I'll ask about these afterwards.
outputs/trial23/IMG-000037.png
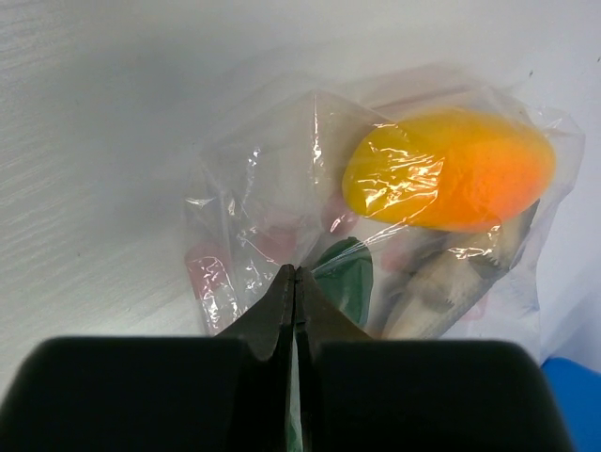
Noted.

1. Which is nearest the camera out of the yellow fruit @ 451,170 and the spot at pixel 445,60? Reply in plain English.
The yellow fruit @ 451,170 is the nearer one.
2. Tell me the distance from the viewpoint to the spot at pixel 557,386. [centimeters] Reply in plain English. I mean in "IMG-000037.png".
Looks like 42.0 cm.
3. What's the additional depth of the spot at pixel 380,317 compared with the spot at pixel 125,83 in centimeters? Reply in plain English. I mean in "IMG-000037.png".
Just about 9.9 cm.
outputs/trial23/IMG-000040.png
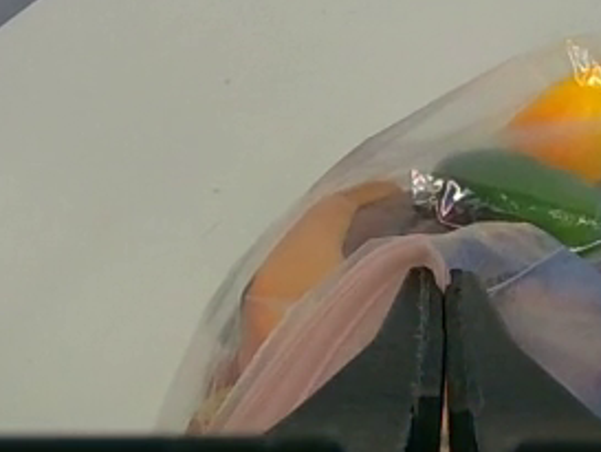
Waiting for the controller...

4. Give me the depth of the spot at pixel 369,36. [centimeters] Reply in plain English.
Depth: 60.7 cm.
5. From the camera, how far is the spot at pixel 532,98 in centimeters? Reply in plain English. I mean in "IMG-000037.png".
I'd estimate 25.4 cm.
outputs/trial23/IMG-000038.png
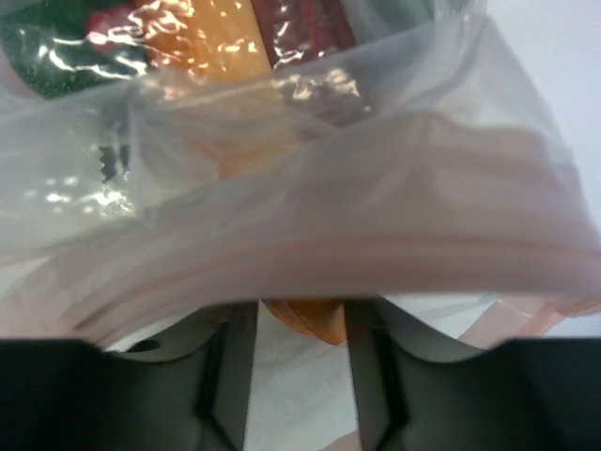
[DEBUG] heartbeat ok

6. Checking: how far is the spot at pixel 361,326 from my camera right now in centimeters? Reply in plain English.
I'd say 9.6 cm.
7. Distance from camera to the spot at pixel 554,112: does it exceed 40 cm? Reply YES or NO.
NO.
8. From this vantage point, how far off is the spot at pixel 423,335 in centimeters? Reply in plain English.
About 8.1 cm from the camera.
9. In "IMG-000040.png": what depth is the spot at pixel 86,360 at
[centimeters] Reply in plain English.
The depth is 48.7 cm.
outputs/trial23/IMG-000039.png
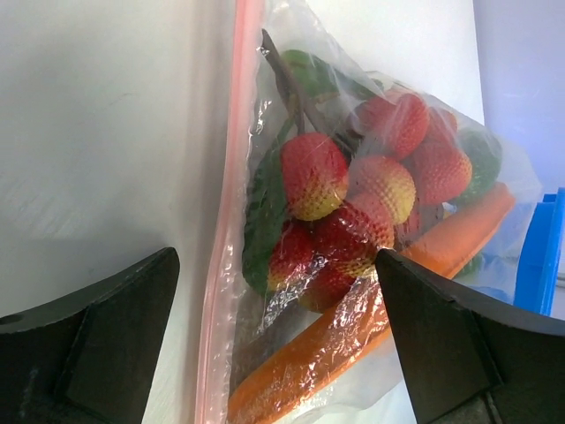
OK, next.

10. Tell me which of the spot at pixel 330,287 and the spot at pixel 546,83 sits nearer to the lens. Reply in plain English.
That would be the spot at pixel 330,287.
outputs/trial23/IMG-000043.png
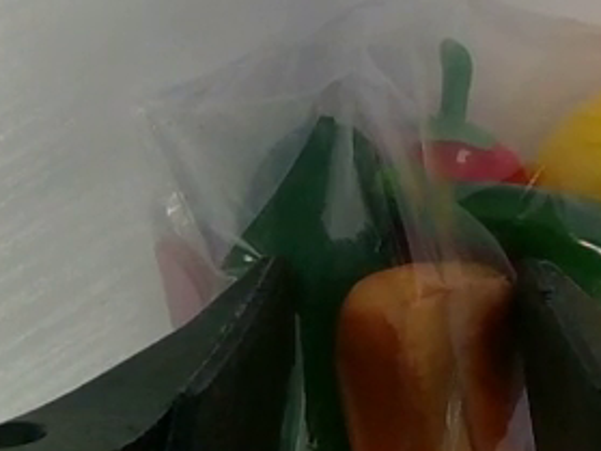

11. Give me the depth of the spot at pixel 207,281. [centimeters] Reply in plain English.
It's 17.7 cm away.
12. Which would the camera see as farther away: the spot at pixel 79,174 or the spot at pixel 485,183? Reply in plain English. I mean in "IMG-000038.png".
Probably the spot at pixel 485,183.
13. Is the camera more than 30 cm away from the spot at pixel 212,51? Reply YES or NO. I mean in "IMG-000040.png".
YES.
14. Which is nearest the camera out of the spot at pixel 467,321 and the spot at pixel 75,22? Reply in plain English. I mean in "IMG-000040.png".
Closer: the spot at pixel 467,321
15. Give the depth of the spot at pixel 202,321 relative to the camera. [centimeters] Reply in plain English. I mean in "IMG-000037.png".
It's about 17.2 cm away.
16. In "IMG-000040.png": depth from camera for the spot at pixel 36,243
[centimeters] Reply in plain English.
Approximately 55.9 cm.
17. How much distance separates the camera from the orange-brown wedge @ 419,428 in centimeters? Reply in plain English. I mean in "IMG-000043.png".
I'd estimate 12.7 cm.
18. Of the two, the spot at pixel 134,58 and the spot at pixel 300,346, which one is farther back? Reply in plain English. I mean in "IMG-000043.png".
The spot at pixel 134,58 is further.
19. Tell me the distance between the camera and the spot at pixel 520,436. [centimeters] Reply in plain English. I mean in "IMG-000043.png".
It's about 13.3 cm away.
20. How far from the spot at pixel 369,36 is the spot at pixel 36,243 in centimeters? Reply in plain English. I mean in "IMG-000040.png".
About 25.6 cm, straight-line.
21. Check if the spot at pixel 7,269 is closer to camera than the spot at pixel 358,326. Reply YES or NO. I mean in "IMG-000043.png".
NO.
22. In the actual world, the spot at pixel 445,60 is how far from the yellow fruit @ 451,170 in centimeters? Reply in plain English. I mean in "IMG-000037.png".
About 7.4 cm, straight-line.
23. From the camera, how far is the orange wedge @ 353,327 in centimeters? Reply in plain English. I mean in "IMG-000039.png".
It's about 16.7 cm away.
